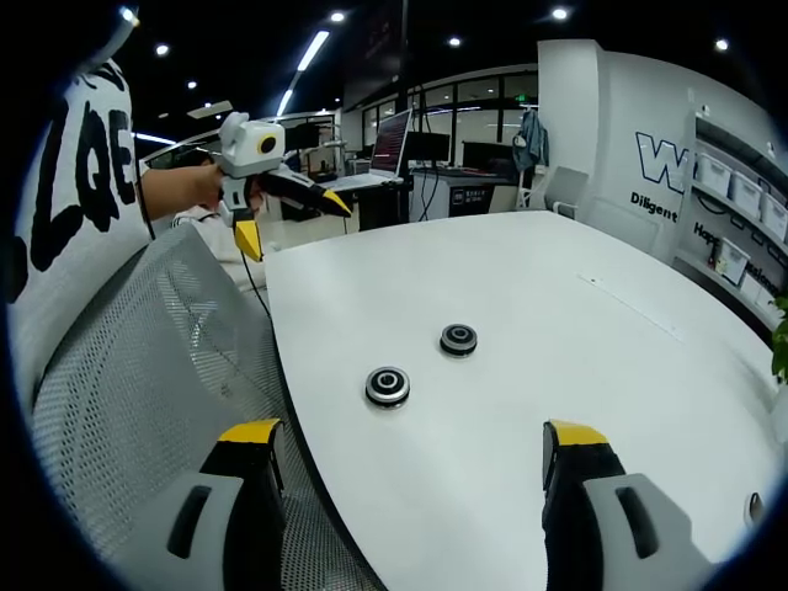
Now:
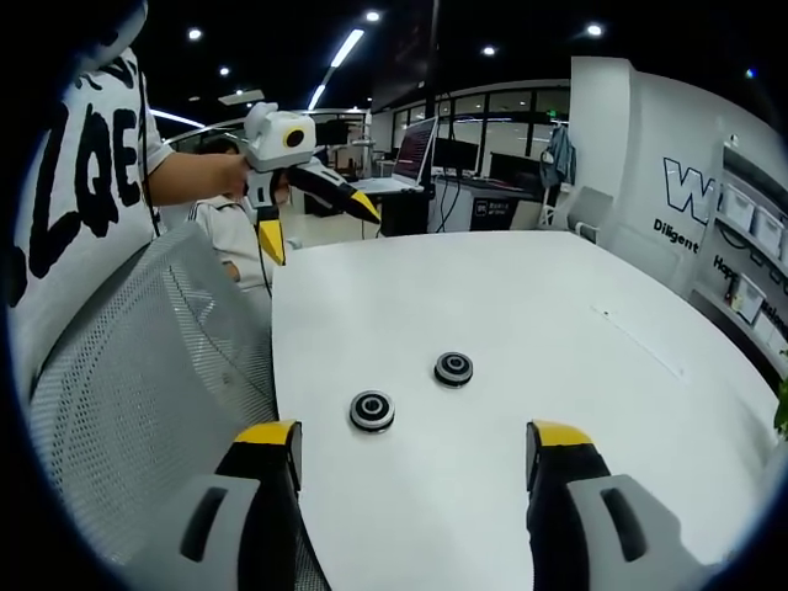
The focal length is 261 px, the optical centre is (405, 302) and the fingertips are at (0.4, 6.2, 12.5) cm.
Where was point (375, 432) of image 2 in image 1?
[392, 407]
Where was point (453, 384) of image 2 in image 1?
[460, 353]
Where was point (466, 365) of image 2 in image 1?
[469, 334]
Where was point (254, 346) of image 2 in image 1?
[258, 342]
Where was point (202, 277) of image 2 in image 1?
[202, 277]
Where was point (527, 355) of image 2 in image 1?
[525, 324]
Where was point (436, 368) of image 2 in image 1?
[441, 340]
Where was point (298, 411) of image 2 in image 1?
[312, 396]
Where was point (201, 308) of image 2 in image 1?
[201, 309]
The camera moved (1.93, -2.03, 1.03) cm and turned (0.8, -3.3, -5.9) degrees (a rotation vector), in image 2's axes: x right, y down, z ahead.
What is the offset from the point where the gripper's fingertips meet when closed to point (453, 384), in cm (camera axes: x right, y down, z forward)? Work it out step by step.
Same point in image 1: (460, 353)
Lens distortion: too large to triangulate
Depth by eye ≈ 27.1 cm
Right of the camera ≈ 5.2 cm
Down from the camera ≈ 8.9 cm
Offset = (right, down, depth) − fingertips = (5.2, 8.9, 27.1) − (0.4, 6.2, 12.5) = (4.8, 2.7, 14.6) cm
Would closing now pinch that exact spot? no
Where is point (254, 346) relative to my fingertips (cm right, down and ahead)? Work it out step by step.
Same point in image 1: (258, 342)
Lens distortion: too large to triangulate
Depth by eye ≈ 28.9 cm
Right of the camera ≈ -19.3 cm
Down from the camera ≈ 5.6 cm
Offset = (right, down, depth) − fingertips = (-19.3, 5.6, 28.9) − (0.4, 6.2, 12.5) = (-19.7, -0.6, 16.4) cm
Would closing now pinch that exact spot? no
